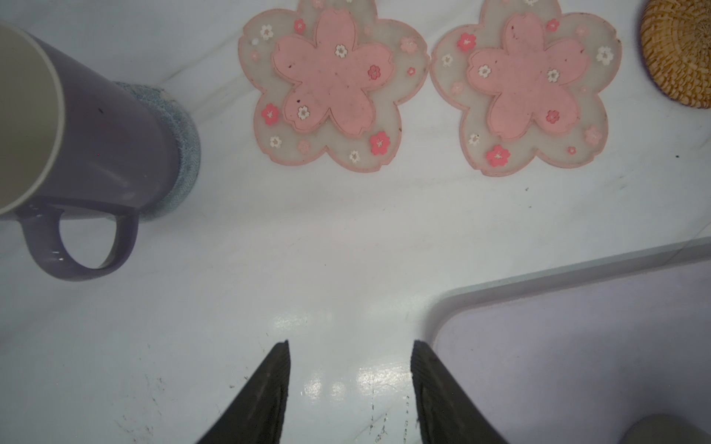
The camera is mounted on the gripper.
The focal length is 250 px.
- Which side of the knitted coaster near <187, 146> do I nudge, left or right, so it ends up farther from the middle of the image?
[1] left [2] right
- [2]
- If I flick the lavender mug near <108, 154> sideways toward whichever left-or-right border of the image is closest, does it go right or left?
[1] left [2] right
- [1]
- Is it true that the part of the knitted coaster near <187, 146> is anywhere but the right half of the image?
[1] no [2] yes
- [2]
